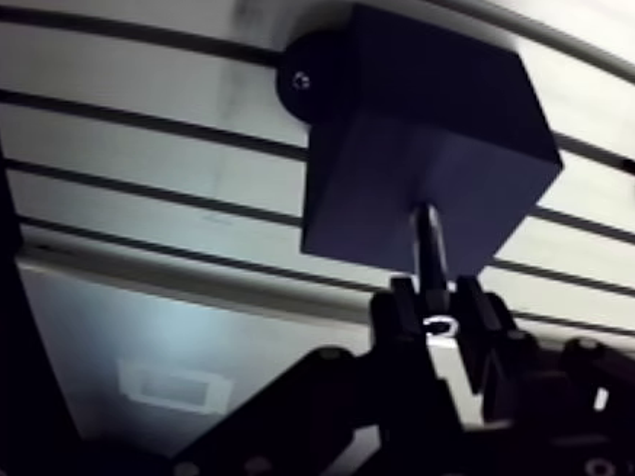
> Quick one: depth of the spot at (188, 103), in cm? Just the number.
24.8
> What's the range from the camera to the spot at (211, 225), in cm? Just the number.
31.6
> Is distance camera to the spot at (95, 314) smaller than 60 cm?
Yes.
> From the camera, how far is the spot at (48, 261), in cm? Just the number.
33.8
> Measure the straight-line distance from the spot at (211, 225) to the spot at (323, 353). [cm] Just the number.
19.8
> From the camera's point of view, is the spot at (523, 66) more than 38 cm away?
No.
